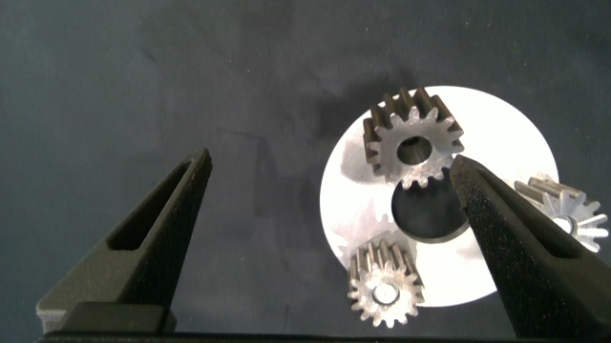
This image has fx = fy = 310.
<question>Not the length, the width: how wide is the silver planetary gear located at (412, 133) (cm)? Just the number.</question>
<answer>4.0</answer>
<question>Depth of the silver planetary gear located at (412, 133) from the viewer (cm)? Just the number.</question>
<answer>13.2</answer>
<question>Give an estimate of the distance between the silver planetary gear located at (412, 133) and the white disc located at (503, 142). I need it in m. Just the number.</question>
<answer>0.075</answer>
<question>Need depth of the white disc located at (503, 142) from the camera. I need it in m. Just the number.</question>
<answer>0.171</answer>
